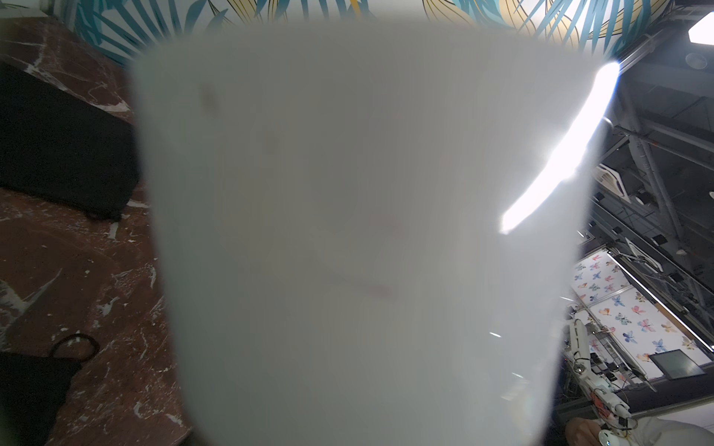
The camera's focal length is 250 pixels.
the spot at pixel 132,252 depth value: 0.371 meters.
distance from camera to the spot at pixel 146,398: 0.296 meters.
the spot at pixel 574,242 camera range: 0.148 meters.
sensor-to-spot at pixel 112,325 distance: 0.310 meters.
